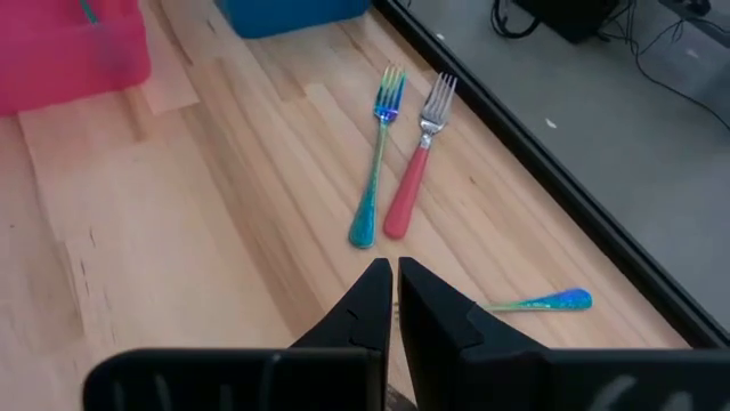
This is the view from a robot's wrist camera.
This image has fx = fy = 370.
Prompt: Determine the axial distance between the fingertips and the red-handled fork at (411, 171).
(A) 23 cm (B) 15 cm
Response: A

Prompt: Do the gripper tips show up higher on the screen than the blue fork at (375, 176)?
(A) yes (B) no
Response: B

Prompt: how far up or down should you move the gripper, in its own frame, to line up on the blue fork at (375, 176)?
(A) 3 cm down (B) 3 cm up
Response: A

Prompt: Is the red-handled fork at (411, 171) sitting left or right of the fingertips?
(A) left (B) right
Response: B

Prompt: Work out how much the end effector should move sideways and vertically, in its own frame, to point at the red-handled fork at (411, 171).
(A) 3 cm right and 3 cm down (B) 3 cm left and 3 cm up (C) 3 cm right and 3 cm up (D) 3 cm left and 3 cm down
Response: A

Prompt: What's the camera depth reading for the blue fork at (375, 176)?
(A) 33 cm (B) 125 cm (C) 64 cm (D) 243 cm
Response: A

